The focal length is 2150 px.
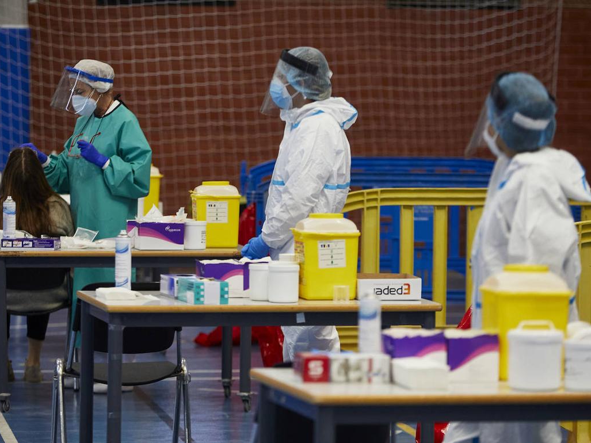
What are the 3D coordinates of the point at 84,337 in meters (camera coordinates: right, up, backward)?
(-0.77, -0.43, -7.89)

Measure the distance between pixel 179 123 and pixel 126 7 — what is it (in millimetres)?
1303

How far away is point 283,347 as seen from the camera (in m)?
9.51

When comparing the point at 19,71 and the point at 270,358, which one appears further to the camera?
the point at 19,71

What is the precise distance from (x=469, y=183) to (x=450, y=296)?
9.51 ft

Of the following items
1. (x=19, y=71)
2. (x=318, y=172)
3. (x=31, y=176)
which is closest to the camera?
(x=318, y=172)

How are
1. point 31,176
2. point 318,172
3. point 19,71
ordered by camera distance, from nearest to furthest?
point 318,172 < point 31,176 < point 19,71

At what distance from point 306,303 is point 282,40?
1442 centimetres

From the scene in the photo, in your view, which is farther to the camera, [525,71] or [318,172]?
[525,71]

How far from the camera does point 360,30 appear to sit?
21.6 metres

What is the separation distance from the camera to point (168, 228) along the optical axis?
32.7 ft

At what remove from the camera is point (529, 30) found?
71.4 feet

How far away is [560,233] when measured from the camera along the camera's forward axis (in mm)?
5685

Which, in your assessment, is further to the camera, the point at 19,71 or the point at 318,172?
the point at 19,71

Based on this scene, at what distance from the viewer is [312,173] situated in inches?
340

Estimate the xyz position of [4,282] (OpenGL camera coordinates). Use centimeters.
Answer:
(-138, -29, -1023)

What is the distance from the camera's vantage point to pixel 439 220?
36.7 ft

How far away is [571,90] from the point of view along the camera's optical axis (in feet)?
72.4

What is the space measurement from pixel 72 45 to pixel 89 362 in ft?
43.3

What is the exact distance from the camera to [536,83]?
5747mm

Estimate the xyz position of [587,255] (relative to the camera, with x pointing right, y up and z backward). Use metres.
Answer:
(1.26, -0.15, -9.30)

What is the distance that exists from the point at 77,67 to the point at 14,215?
1056mm

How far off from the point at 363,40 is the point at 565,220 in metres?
16.1
